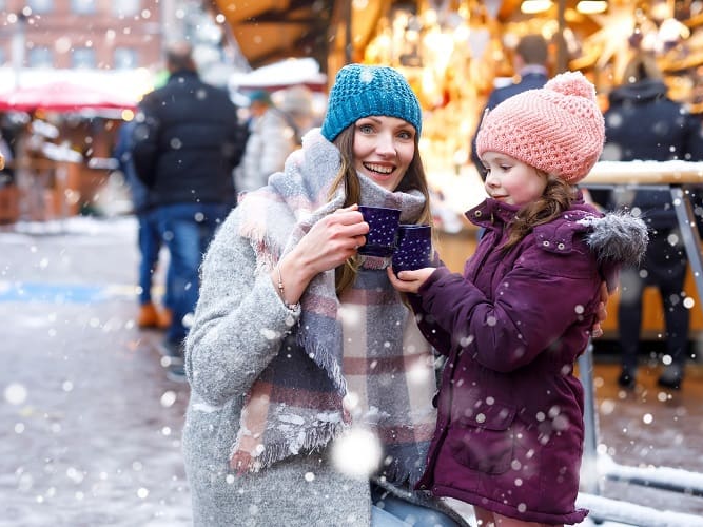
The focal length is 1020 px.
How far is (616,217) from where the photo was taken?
213 centimetres

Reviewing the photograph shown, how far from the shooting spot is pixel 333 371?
2.05m

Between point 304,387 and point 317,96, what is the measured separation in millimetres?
18689

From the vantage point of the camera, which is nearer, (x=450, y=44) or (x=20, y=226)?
(x=450, y=44)

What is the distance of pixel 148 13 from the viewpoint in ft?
185

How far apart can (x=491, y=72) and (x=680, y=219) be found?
232 inches

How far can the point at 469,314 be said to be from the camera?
2.12m

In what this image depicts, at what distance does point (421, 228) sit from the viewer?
2.13 metres

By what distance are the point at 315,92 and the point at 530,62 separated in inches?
456

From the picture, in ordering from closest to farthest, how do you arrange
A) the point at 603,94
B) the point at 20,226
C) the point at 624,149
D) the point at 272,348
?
the point at 272,348 → the point at 624,149 → the point at 603,94 → the point at 20,226

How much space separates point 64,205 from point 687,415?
18.6 metres

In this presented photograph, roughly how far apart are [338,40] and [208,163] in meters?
4.42

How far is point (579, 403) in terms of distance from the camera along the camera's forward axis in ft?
7.47

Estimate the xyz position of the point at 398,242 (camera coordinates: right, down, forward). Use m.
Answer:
(0.10, -0.04, 2.16)

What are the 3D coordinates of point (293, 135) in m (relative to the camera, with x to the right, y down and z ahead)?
(-0.46, -1.02, 8.12)

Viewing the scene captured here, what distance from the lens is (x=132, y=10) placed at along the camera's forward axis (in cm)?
5508

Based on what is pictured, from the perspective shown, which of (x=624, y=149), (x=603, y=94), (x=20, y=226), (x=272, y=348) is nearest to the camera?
(x=272, y=348)

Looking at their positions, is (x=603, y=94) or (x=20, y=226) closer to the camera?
(x=603, y=94)

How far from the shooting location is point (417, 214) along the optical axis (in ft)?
7.69

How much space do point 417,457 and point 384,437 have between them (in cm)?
9

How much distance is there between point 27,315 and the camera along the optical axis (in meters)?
8.85

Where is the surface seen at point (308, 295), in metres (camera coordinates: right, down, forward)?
(-0.09, 0.07, 2.10)
